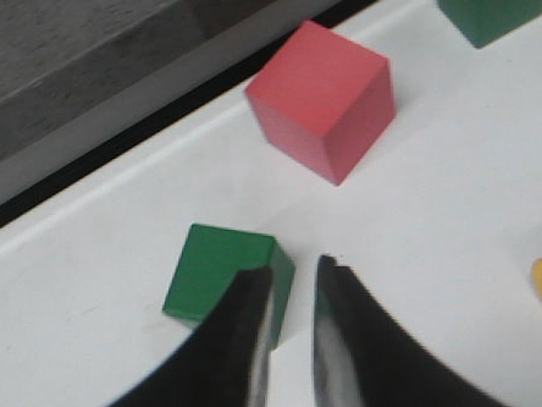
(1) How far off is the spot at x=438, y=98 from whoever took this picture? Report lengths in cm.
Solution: 37.4 cm
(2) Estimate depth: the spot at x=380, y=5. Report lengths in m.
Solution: 0.415 m
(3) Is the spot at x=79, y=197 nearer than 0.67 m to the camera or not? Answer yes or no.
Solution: yes
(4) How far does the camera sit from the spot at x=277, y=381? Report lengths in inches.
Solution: 13.0 in
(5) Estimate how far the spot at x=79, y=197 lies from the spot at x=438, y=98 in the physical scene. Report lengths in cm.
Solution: 24.8 cm
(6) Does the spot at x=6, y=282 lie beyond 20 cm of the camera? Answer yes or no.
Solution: yes
